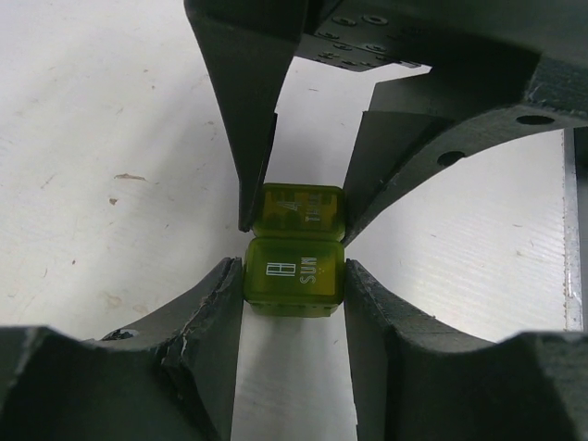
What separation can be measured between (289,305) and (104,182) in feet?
0.399

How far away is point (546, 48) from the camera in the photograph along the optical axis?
2.85 inches

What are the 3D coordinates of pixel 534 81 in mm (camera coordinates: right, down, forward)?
(50, -29, 74)

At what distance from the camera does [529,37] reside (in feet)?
0.235

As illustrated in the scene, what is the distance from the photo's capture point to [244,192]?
0.139m

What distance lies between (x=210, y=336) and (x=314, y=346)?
0.079m

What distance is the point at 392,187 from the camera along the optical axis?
132 millimetres

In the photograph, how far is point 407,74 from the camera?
10.27 inches

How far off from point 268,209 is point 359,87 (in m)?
0.134

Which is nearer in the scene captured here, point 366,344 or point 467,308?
point 366,344

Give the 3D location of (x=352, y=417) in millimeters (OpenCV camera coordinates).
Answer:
(24, 80, 145)

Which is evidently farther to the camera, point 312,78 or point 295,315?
point 312,78

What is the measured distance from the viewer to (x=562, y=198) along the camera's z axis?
0.215m

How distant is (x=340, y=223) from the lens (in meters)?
0.158

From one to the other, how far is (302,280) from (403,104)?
0.247 feet

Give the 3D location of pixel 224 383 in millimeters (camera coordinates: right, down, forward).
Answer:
(-21, 48, 107)

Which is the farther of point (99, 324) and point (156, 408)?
point (99, 324)

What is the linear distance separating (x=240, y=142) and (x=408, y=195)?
0.397ft

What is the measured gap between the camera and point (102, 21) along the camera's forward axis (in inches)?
10.12

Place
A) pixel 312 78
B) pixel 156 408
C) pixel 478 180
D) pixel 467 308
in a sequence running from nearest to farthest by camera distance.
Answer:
pixel 156 408 → pixel 467 308 → pixel 478 180 → pixel 312 78

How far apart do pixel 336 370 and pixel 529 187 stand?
6.38 inches

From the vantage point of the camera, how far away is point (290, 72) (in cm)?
24.8

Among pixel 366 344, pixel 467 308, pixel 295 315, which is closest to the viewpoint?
pixel 366 344
